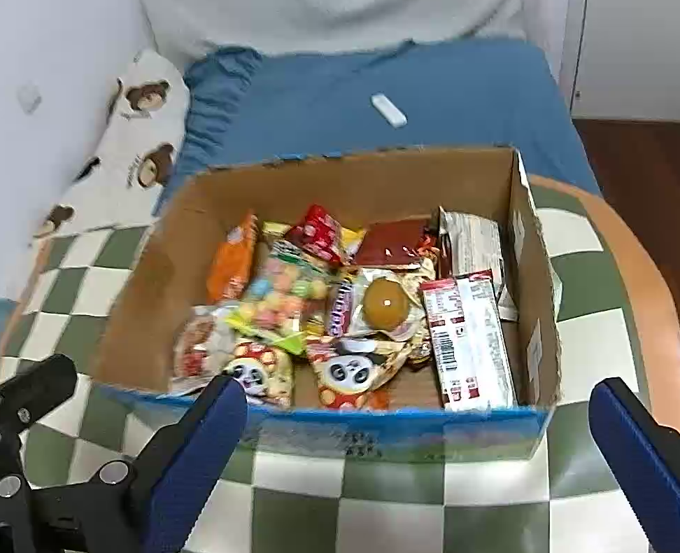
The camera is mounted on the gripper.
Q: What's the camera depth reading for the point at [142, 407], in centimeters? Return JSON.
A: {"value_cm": 29}
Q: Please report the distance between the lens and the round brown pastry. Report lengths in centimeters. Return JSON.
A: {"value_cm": 32}
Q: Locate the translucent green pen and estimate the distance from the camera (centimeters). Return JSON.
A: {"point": null, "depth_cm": null}
